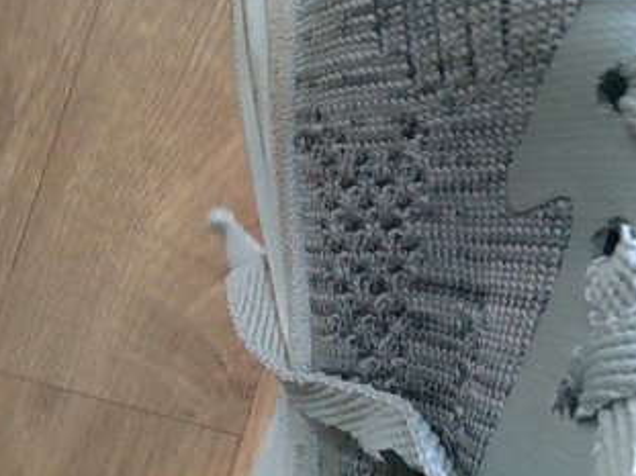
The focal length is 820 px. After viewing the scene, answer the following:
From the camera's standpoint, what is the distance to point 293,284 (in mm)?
108

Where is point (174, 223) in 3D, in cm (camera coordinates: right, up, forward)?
(-5.8, 0.6, 34.1)

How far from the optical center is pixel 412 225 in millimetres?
96

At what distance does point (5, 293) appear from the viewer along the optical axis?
330mm

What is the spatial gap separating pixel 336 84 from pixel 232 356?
0.253 metres

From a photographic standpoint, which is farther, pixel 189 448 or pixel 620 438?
pixel 189 448

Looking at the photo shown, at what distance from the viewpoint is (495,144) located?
0.286ft

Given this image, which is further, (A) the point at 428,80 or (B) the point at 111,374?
(B) the point at 111,374

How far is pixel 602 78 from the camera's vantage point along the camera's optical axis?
77 millimetres

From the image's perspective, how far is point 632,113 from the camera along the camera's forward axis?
0.241 feet

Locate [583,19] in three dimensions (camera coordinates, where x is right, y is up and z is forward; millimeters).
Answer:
(26, 21, 78)

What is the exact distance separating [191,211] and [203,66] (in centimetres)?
6.1

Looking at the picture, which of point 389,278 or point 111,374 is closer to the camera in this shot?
point 389,278

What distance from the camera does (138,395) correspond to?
33.4 centimetres

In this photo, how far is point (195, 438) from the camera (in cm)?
33.4

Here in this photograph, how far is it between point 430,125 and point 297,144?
1.9 centimetres

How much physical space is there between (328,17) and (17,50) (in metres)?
0.275

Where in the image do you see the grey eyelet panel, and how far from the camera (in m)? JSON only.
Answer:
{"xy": [620, 186], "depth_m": 0.074}
